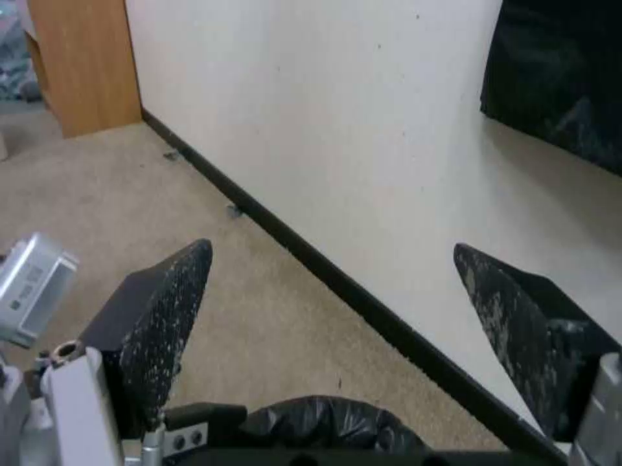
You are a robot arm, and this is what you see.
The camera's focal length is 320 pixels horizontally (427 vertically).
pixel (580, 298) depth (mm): 417
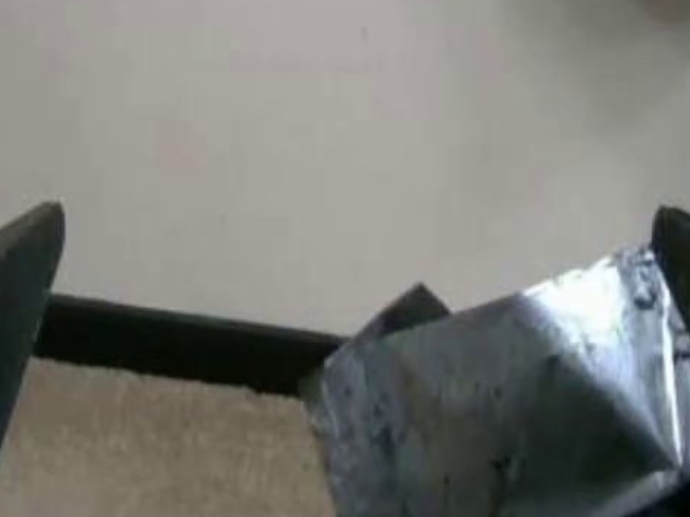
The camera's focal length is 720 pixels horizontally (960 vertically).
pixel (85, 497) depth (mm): 562
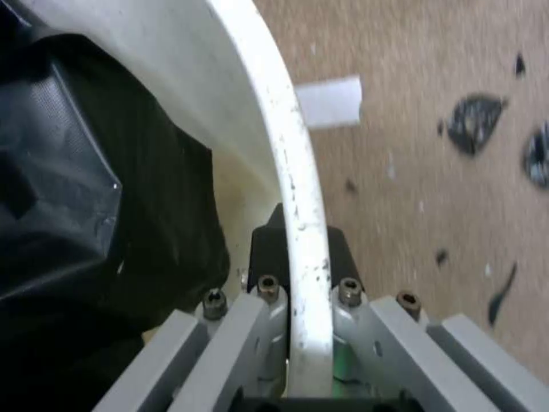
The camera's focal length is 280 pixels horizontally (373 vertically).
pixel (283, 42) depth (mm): 418
